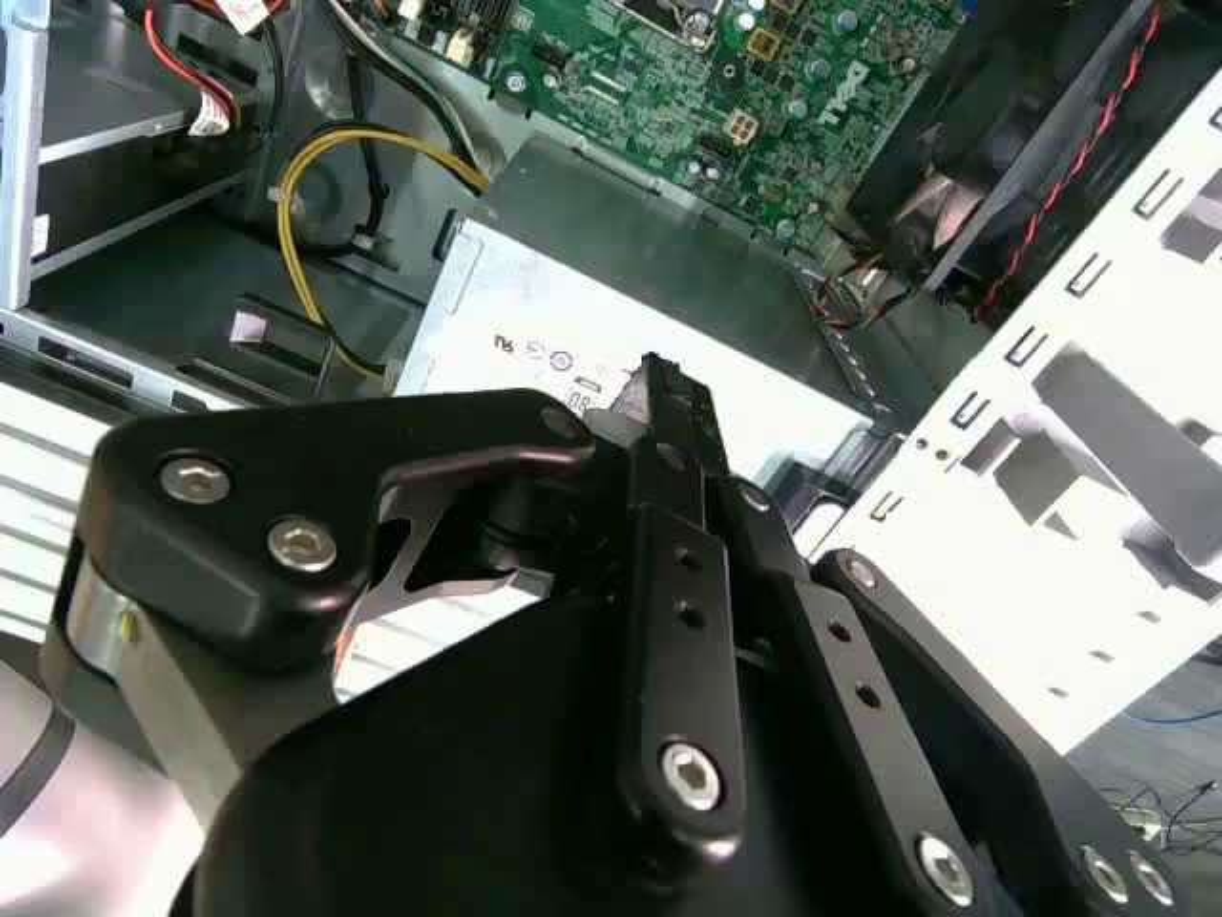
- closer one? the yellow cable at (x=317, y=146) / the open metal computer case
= open metal computer case
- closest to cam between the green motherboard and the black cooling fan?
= black cooling fan
